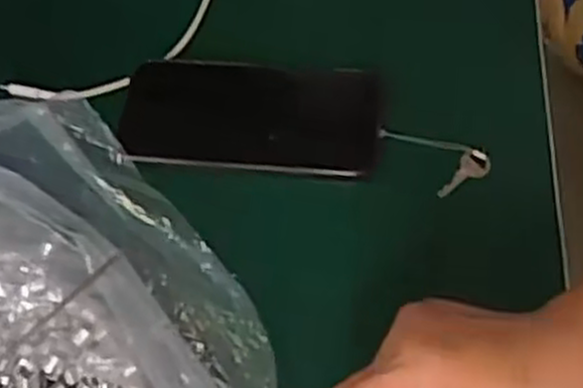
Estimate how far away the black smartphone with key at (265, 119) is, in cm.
49.1
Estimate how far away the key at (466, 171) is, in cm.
46.7
